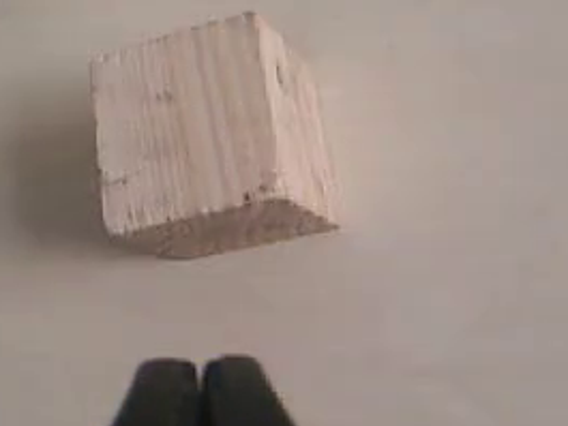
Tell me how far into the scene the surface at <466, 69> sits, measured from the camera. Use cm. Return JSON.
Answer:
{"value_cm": 30.0}
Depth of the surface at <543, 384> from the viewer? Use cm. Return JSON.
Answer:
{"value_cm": 28.0}
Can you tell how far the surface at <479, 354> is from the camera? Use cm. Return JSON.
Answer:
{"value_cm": 28.6}
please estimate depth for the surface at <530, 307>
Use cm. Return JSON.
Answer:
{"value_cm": 28.4}
